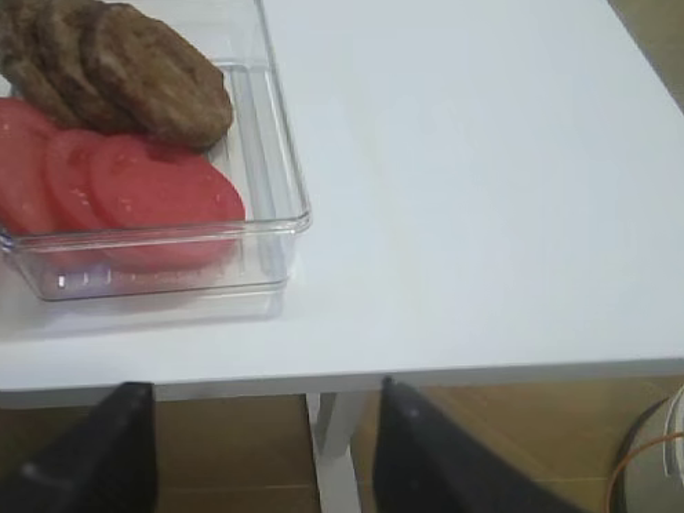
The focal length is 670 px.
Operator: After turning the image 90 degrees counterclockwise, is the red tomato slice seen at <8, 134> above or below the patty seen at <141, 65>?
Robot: below
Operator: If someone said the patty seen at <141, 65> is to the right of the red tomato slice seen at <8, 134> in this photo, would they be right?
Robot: yes
